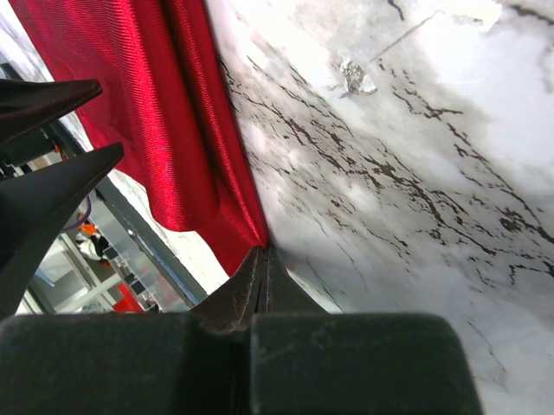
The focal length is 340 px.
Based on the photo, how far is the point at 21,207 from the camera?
180 mm

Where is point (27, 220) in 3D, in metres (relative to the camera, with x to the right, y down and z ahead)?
(-0.130, 0.006, 0.174)

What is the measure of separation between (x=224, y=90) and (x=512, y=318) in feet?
0.32

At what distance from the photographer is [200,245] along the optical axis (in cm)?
24.0

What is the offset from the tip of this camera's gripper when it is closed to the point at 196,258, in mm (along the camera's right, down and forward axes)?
(-61, 20, 123)

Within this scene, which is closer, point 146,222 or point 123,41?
point 123,41

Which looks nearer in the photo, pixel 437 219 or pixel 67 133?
pixel 437 219

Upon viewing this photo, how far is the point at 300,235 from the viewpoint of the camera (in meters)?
0.12

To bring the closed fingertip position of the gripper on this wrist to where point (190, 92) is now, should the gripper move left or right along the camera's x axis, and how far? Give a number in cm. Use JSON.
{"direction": "left", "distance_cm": 2.3}

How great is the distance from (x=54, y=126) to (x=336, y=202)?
44.0 centimetres

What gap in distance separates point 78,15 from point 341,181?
14.8cm

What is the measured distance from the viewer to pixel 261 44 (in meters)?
0.08

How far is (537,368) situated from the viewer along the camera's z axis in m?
0.08

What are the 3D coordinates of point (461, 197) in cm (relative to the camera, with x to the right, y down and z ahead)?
(3.7, -0.2, 6.8)

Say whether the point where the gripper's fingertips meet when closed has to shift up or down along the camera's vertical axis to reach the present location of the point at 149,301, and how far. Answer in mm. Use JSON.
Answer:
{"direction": "down", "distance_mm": 218}

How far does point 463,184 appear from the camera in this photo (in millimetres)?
66

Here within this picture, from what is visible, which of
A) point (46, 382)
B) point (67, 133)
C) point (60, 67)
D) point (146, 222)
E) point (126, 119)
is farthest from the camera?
point (67, 133)

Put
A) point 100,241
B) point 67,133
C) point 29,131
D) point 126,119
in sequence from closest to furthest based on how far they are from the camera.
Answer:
point 29,131, point 126,119, point 67,133, point 100,241

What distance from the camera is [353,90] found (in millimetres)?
72

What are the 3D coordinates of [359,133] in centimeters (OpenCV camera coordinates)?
(1.8, -1.7, 7.8)

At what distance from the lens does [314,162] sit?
95 millimetres

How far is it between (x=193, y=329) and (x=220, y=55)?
0.09 meters

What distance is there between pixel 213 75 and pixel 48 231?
0.14 meters

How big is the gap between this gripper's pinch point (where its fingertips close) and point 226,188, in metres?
0.04

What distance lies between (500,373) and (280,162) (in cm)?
8.4

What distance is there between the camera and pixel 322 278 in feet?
0.43

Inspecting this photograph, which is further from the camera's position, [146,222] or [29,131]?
[146,222]
